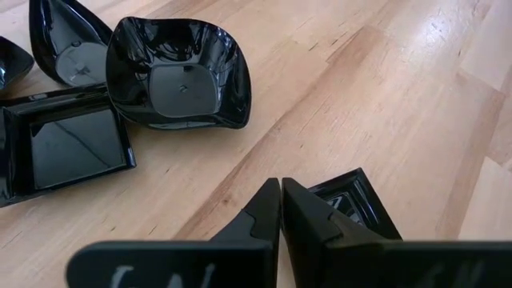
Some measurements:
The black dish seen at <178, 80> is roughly 8.5 centimetres across.
